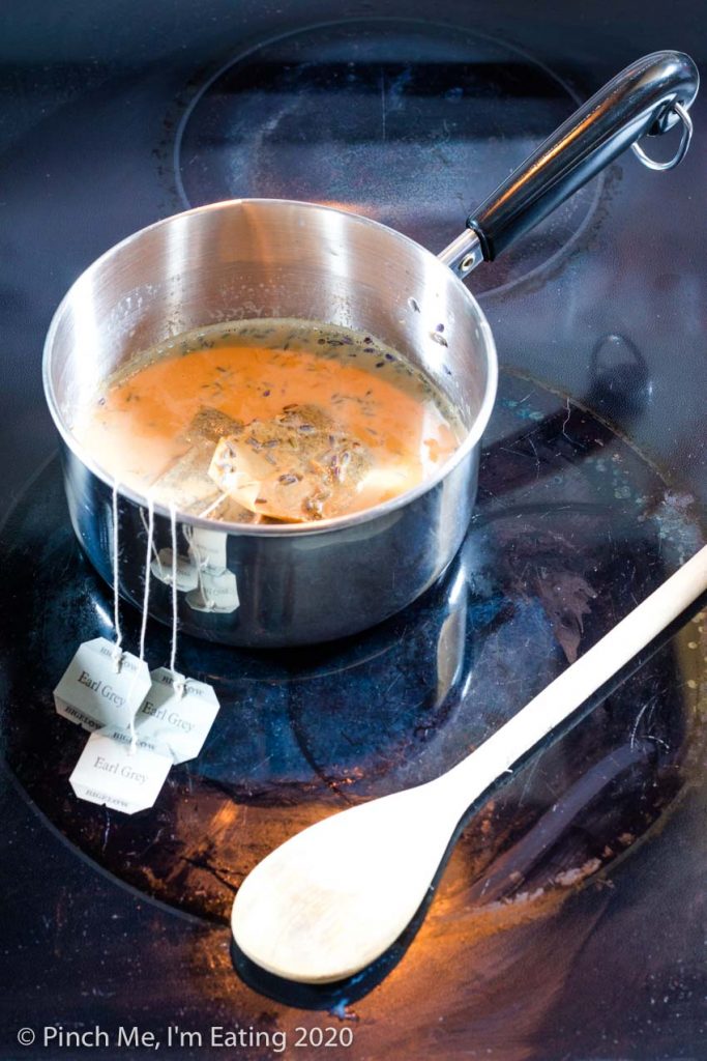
The stainless steel saucepan and the tea bag string located at x=144, y=602: which is further from the camera?
Answer: The stainless steel saucepan is the more distant one.
In the real world, how wide is the saucepan rim?
Answer: I'd estimate 147 millimetres.
Is the paper tea bag tag located at x=119, y=771's width bigger than 10 millimetres? Yes or no?
Answer: yes
